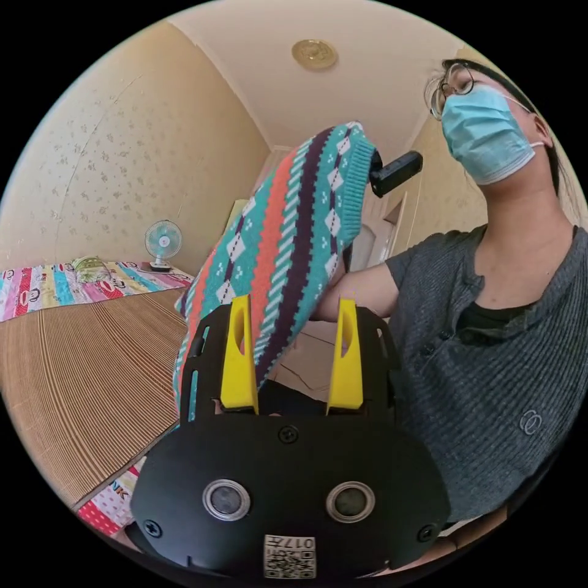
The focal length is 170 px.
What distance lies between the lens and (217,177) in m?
1.974

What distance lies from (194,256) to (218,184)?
3.777 feet

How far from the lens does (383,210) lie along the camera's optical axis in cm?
256.6

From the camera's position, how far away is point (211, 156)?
1684mm

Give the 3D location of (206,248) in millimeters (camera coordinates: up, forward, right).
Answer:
(816, 2424, -1421)

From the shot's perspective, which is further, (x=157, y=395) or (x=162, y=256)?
(x=162, y=256)

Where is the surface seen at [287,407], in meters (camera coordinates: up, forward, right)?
(-0.367, 0.531, -0.034)

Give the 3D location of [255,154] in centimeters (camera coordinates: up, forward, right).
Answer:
(265.9, 240.5, -75.6)

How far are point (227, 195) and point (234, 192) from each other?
0.588 ft

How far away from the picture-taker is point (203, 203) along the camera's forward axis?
1.986 m

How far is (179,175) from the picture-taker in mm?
1438

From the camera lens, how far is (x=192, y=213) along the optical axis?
1895 mm

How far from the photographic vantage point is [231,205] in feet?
8.294

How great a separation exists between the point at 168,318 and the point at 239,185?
2.697 metres

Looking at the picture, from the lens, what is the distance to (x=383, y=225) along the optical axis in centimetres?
261.4

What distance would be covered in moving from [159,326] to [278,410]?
67.1 centimetres

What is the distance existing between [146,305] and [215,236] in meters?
2.086

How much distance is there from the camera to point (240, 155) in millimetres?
2131

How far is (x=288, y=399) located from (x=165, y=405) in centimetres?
40.7
